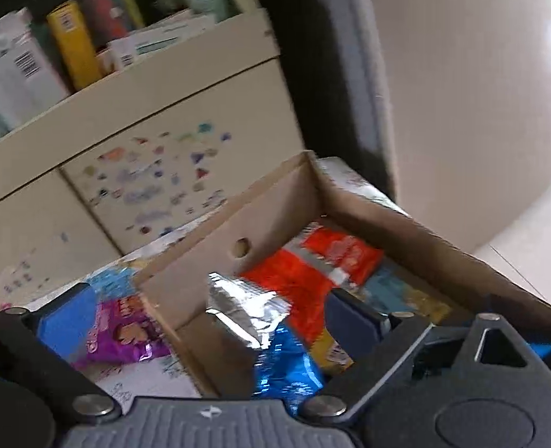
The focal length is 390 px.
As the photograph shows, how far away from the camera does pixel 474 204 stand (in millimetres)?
546

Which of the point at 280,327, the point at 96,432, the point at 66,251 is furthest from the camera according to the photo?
the point at 66,251

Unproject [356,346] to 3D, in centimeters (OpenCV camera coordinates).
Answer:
(2.5, 3.7, 11.4)

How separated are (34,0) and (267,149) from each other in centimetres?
33.7

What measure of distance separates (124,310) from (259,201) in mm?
175

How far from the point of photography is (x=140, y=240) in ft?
1.546

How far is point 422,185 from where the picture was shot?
470mm

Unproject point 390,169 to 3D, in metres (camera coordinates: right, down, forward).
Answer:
(0.138, -0.063, 0.453)

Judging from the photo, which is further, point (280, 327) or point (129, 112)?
point (129, 112)

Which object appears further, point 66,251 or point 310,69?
point 310,69

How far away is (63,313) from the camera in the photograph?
0.326 feet

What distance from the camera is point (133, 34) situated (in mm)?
344

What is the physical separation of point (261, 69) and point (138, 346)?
0.314 metres

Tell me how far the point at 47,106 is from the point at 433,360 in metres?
0.406

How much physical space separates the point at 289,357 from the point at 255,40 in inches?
12.46

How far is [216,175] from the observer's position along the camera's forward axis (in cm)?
46.3

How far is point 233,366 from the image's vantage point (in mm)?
313

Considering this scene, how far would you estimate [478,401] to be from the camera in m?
0.057

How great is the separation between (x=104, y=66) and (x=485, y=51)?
0.440m

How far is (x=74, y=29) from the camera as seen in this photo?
1.078 ft

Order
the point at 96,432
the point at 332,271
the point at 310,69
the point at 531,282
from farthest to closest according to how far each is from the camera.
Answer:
the point at 531,282, the point at 310,69, the point at 332,271, the point at 96,432

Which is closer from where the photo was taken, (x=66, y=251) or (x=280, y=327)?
(x=280, y=327)

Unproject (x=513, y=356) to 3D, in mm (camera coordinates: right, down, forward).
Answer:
(56, 30, 75)
